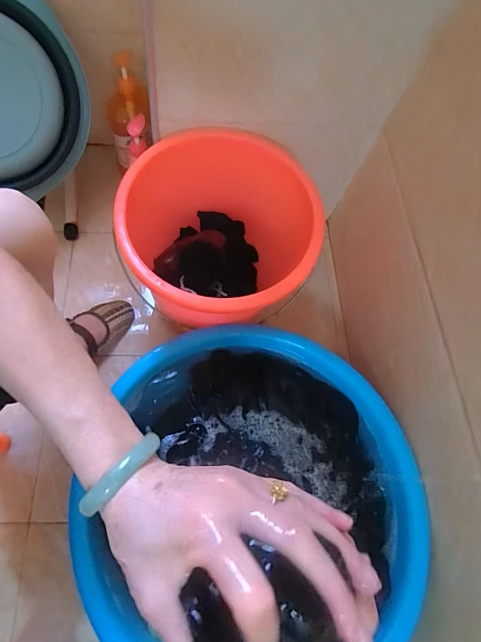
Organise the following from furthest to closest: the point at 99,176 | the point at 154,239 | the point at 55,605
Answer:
1. the point at 99,176
2. the point at 154,239
3. the point at 55,605

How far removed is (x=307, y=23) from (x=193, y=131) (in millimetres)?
220

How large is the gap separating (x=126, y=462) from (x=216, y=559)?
0.274 feet

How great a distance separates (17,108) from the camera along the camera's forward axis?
586 millimetres

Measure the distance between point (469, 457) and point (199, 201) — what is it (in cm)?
59.2

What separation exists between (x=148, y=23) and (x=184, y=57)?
66mm

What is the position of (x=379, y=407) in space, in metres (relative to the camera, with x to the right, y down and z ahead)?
(0.211, 0.132, 0.625)

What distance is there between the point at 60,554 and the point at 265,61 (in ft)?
2.83

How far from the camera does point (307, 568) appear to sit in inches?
7.66

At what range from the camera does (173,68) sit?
1.778 feet

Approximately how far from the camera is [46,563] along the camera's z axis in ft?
2.00

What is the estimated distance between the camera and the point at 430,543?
57.0 cm

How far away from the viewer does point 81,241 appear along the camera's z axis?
0.81 metres

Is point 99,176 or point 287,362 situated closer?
point 287,362

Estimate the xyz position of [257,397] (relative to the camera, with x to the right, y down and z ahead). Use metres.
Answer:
(0.021, 0.119, 0.616)

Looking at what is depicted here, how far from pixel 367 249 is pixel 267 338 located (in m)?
0.34

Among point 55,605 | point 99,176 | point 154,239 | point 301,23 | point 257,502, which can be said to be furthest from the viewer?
point 99,176

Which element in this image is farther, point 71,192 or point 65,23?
point 71,192

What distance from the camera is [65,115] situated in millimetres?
629

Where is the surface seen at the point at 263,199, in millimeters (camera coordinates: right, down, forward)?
(38, -233, 695)

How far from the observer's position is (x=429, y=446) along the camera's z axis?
0.59m

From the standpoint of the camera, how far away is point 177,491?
0.722 ft

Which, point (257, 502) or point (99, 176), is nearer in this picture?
point (257, 502)
